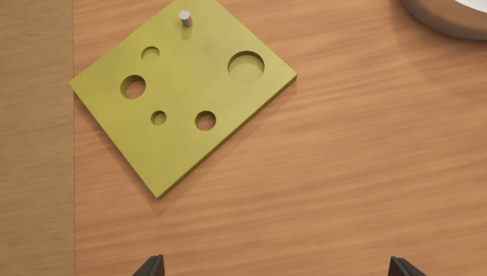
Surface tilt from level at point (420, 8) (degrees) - 70°
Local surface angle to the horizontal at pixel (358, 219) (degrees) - 0°
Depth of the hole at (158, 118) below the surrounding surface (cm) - 0.7 cm
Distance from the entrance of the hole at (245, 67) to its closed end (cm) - 0.6 cm
